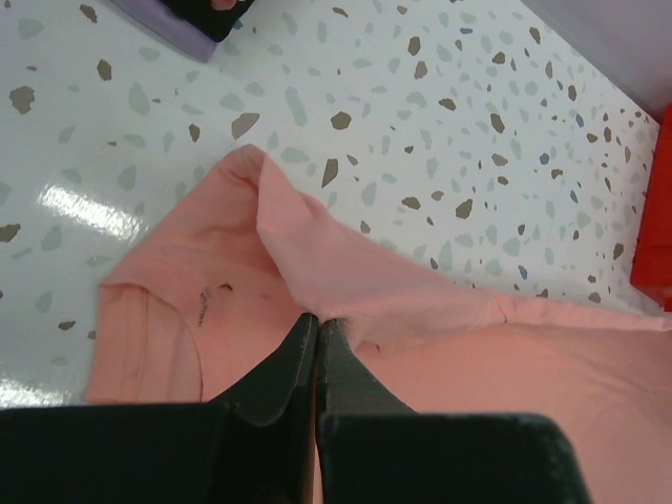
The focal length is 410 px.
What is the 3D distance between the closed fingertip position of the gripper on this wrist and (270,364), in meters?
0.053

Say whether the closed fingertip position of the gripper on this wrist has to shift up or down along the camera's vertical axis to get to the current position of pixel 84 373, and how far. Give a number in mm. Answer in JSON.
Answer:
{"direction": "down", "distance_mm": 47}

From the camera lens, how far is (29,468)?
0.100 feet

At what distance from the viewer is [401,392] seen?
32.7 centimetres

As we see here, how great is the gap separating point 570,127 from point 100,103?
1.493 feet

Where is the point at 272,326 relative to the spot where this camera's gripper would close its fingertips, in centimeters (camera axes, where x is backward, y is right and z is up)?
(-13.8, -4.1, -2.5)

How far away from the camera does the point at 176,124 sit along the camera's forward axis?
27.9 centimetres

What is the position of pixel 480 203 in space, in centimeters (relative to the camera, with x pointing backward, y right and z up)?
(-38.7, 13.0, 5.0)

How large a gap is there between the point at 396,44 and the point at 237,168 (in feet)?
0.646

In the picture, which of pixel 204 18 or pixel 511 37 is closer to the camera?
pixel 204 18

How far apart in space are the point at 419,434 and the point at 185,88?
30.6 centimetres

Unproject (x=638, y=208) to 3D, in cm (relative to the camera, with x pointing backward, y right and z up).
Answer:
(-49.3, 36.1, 5.7)

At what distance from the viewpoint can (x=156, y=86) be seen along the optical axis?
0.276 m

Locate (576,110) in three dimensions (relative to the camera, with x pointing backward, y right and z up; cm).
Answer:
(-46.0, 26.6, 16.4)

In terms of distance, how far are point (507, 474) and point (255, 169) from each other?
9.99 inches

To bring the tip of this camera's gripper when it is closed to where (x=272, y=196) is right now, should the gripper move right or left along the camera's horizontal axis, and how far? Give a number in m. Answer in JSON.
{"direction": "left", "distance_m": 0.033}

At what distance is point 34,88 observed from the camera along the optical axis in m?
0.246

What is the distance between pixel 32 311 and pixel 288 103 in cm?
21.9

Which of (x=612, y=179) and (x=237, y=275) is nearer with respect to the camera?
(x=237, y=275)

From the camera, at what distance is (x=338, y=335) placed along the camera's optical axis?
11.8cm

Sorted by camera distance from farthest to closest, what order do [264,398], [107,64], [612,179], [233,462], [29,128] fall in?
1. [612,179]
2. [107,64]
3. [29,128]
4. [264,398]
5. [233,462]

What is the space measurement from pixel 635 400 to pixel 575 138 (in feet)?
0.960

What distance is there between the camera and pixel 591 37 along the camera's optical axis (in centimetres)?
48.1

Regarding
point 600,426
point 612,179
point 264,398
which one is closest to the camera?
point 264,398

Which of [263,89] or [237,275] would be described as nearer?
[237,275]

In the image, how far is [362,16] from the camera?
35.0 cm

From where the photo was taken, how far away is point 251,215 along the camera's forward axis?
280 mm
